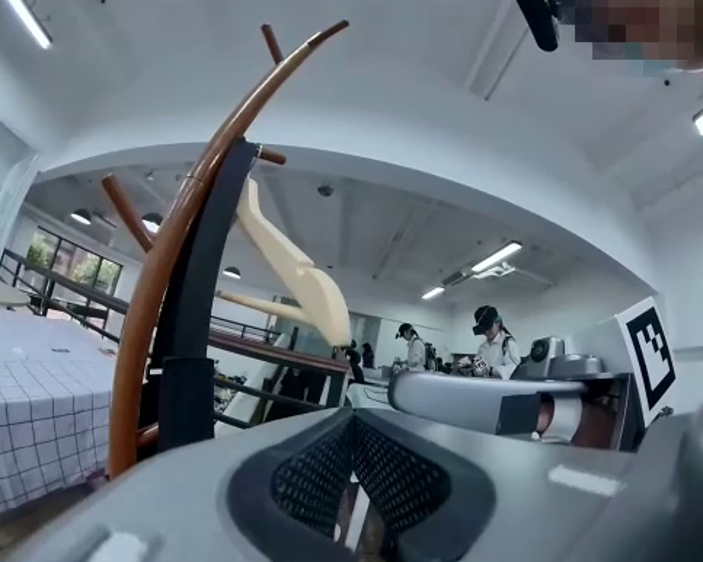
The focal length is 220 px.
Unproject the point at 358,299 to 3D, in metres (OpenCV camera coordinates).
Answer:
(0.179, 0.442, 5.332)

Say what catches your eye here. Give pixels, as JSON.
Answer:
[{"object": "hanger", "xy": [293, 268]}]

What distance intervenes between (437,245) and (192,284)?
4.261m

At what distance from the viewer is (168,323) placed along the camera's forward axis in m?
0.180

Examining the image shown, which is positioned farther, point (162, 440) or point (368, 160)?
point (368, 160)

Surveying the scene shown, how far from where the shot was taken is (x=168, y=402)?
14.5cm

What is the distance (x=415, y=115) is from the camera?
1394 mm

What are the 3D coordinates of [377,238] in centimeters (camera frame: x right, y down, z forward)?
(50.9, -84.2, 425.9)

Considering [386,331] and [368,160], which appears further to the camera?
[386,331]

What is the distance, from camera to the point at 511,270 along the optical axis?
3221mm

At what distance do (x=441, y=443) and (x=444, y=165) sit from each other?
5.041 feet

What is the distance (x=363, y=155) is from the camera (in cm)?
123.6

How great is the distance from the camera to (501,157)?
134.6 cm

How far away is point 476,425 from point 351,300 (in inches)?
206.27

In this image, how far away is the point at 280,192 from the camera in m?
3.722

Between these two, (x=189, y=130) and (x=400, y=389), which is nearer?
(x=400, y=389)

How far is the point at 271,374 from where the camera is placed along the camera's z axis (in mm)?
3584

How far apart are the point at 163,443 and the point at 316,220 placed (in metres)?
4.347
